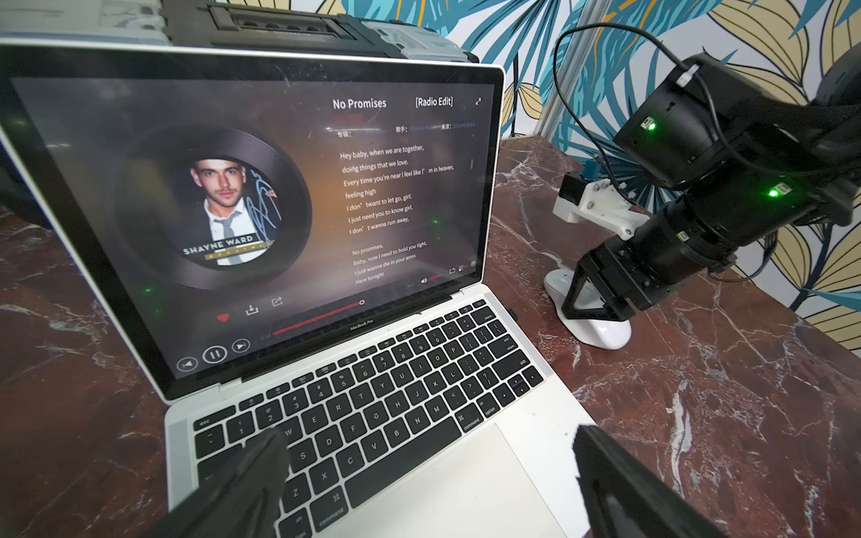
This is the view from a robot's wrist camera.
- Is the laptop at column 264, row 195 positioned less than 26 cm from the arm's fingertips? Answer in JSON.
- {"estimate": true}
